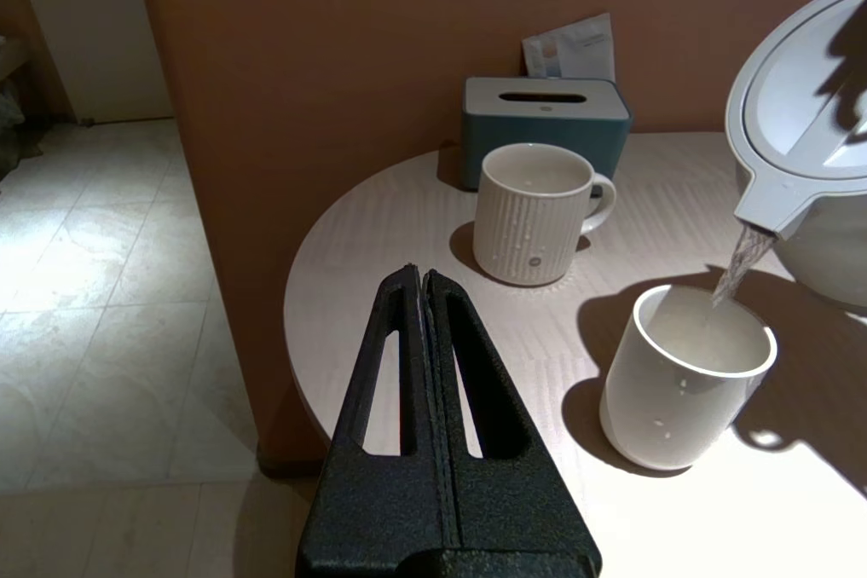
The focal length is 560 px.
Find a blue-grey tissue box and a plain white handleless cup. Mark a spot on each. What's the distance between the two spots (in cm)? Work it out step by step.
Blue-grey tissue box: pixel (546, 106), depth ≈ 56.2 cm
Plain white handleless cup: pixel (687, 375), depth ≈ 28.6 cm
Difference in the image plane ≈ 24.5 cm
Depth difference = 56.2 - 28.6 = 27.6 cm
Straight-line distance = √(difference in the image plane² + depth difference²) = √(24.5² + 27.6²) = 36.9 cm
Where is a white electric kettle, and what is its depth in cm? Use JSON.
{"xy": [831, 161], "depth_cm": 26.1}
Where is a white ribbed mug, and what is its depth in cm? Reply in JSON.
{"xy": [532, 212], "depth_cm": 43.8}
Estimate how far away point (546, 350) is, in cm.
43.0
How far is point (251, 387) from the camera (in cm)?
98.7
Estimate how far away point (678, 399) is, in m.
0.297
